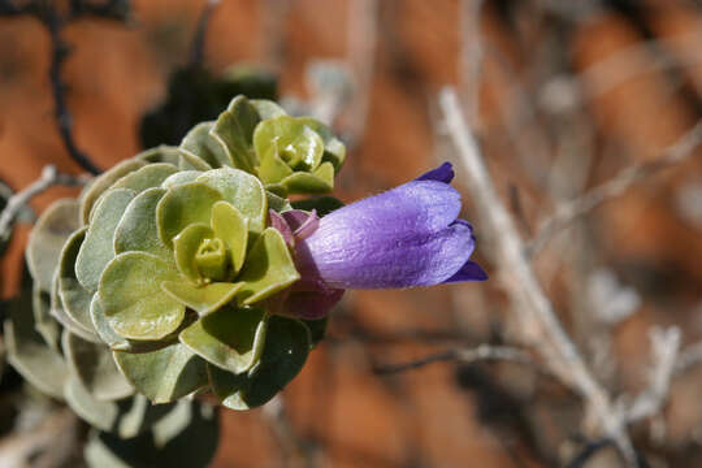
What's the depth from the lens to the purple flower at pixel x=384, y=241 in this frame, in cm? Roughly 13 centimetres.
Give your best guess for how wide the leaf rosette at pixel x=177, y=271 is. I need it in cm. Roughly 4 centimetres.
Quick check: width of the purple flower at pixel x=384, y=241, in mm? Somewhere near 12 millimetres.
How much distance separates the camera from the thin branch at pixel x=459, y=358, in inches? Maybe 7 inches.
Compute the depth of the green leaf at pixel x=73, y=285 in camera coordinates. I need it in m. The green leaf at pixel x=73, y=285 sits about 0.14 metres away.
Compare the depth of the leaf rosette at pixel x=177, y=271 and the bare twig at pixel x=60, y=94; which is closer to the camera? The leaf rosette.
